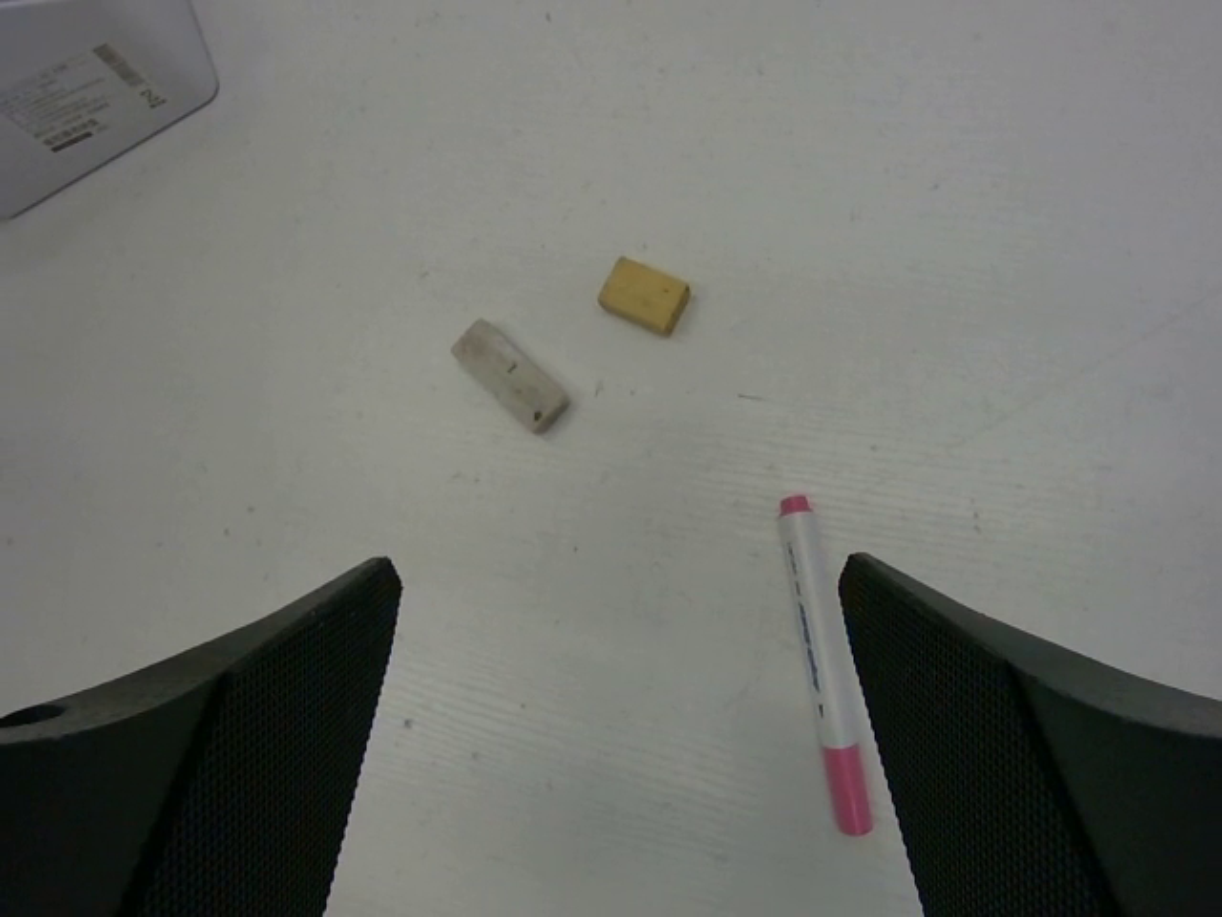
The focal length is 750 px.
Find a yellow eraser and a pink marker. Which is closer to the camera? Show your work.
Yellow eraser: pixel (638, 295), depth ≈ 30.8 cm
Pink marker: pixel (821, 621), depth ≈ 27.6 cm
Compare the depths: 27.6 < 30.8
Closer to the camera: pink marker
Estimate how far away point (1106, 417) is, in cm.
27.6
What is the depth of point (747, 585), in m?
0.292
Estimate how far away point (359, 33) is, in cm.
37.5
